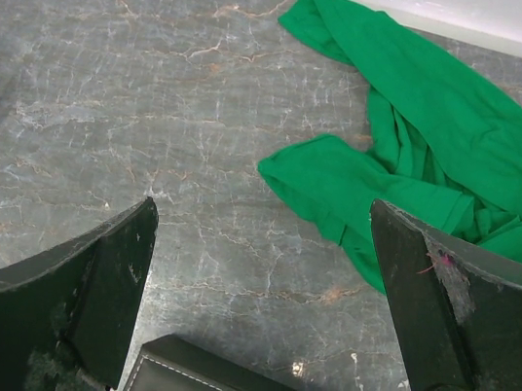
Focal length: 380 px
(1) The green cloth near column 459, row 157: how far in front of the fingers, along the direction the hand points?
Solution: about 17.1 cm
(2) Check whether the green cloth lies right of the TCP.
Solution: yes
